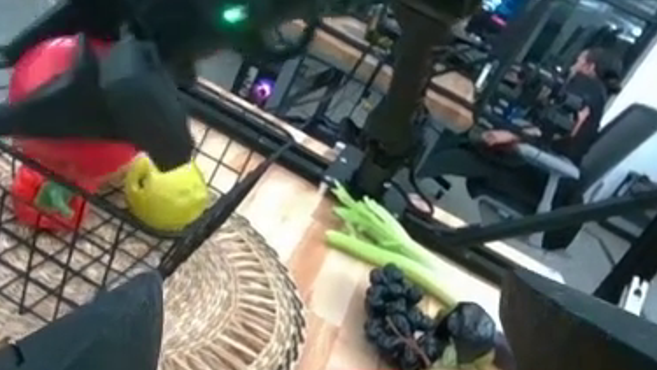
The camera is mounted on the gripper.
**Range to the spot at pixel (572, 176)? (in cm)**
245.4cm, roughly.

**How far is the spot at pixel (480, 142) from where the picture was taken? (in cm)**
Looks like 253.6cm.

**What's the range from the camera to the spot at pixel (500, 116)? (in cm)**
It's 271.4cm away.

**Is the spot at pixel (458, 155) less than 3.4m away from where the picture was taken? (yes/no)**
Yes.

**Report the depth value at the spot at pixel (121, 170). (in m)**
0.514m, roughly.

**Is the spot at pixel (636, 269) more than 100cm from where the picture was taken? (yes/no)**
No.

